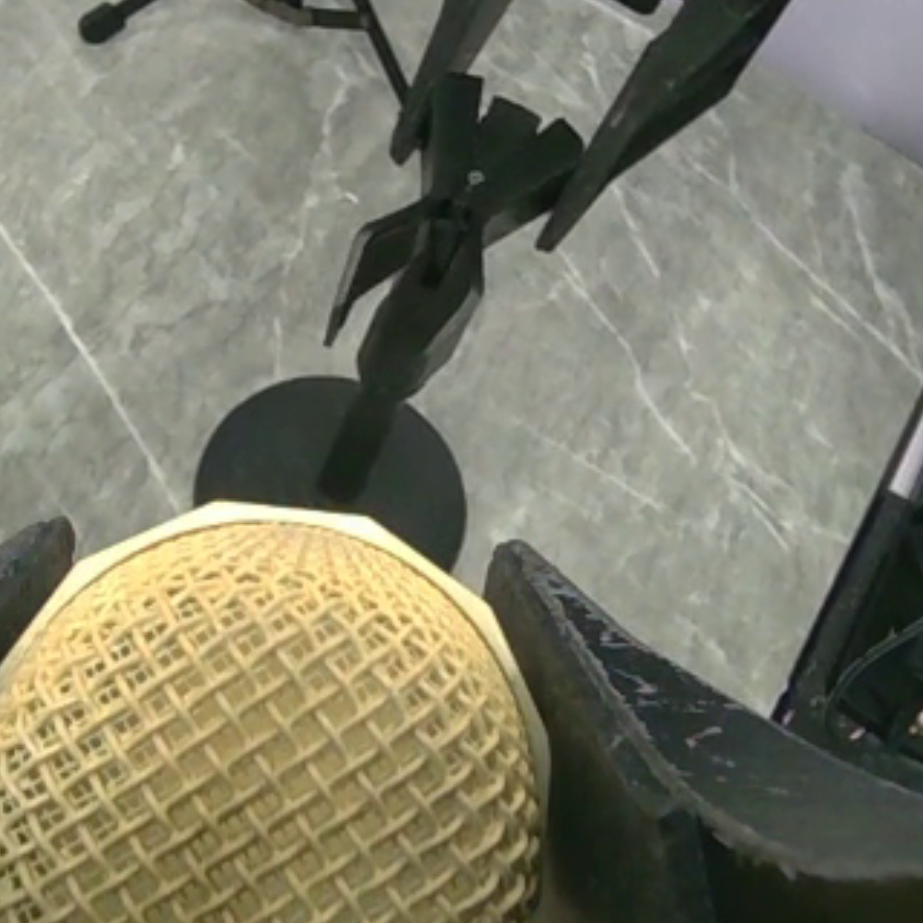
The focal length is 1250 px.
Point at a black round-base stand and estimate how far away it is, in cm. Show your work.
Pixel: (272, 442)
Edge pixels: (221, 426), (463, 492)
Size in pixels = √((463 − 221)² + (492 − 426)²) = 251 px
Real size ≈ 10.3 cm
Depth = focal length × real size / size in pixels = 1250 × 10.3 / 251 = 51.3 cm
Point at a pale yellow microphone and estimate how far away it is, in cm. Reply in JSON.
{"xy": [258, 783], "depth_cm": 9.1}
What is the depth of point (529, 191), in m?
0.316
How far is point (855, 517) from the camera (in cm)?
56.6
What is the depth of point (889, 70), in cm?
72.7
